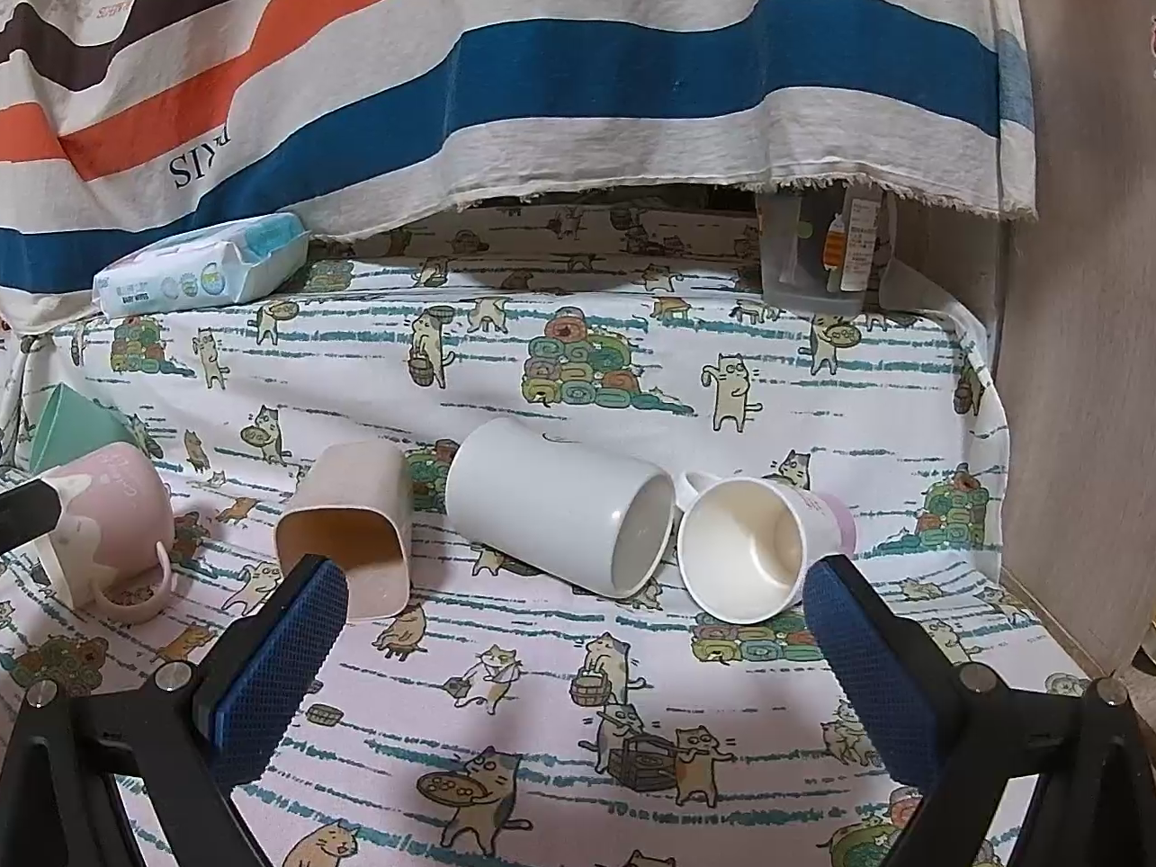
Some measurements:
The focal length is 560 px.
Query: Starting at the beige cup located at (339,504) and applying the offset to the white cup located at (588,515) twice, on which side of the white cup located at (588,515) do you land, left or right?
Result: right
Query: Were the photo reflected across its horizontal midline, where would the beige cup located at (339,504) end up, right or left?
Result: left
